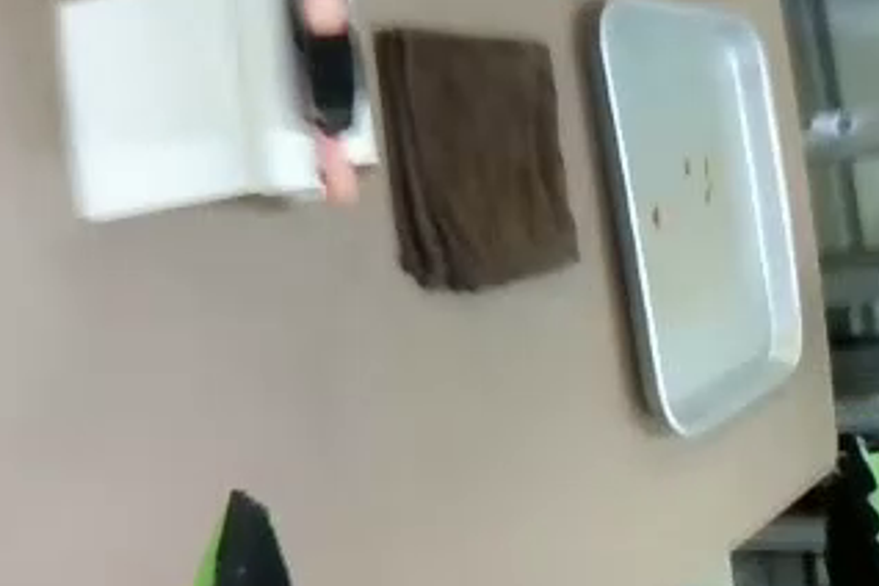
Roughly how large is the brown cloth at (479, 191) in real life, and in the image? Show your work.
Real size ≈ 16.3 cm
Endpoints: (458, 37), (493, 286)
Apparent size = √((493 − 458)² + (286 − 37)²) = 251 px
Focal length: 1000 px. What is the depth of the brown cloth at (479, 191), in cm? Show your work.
Depth = focal length × real size ÷ apparent size = 1000 × 16.3 ÷ 251 = 64.9 cm
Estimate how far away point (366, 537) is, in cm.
54.5
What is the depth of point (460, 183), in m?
0.62
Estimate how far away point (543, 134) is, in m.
0.70
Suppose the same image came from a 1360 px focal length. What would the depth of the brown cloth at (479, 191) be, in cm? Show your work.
Depth = focal length × real size ÷ apparent size = 1360 × 16.3 ÷ 251 = 88.3 cm
